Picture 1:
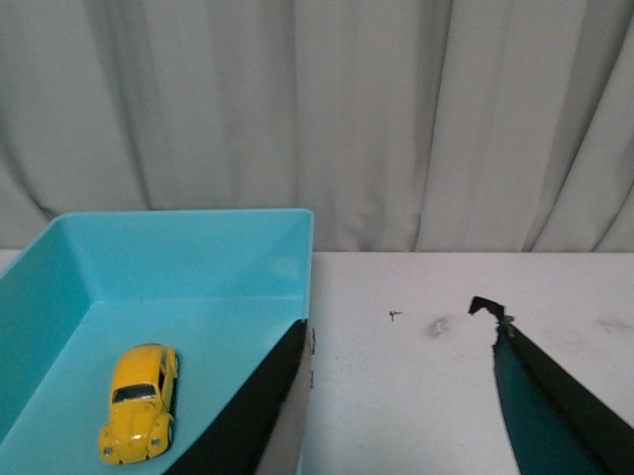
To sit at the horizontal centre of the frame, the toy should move right.
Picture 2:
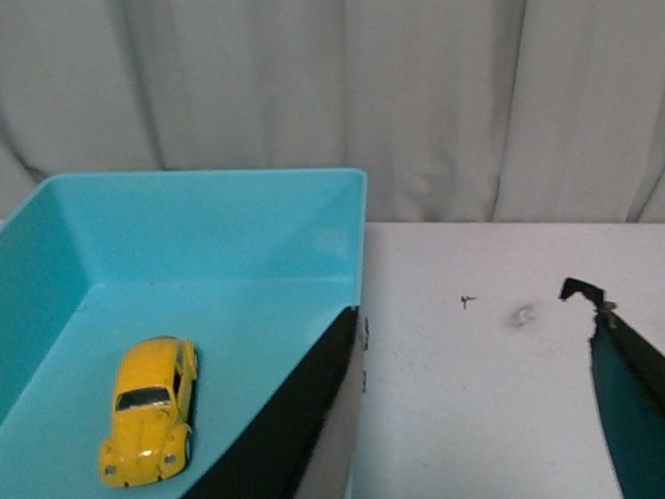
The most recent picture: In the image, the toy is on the left.
